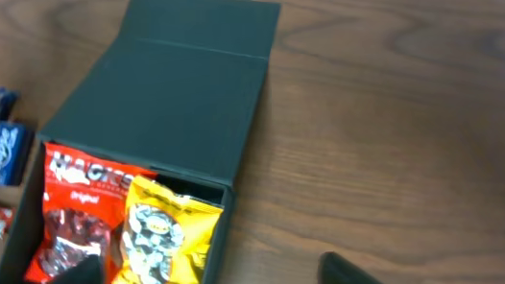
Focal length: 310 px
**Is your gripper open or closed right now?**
It looks open, with a gap between the two dark tips at the bottom edge.

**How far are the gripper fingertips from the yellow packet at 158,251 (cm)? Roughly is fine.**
About 20 cm.

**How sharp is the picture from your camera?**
The picture is rather soft and blurry, with little fine detail.

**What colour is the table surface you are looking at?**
Brown

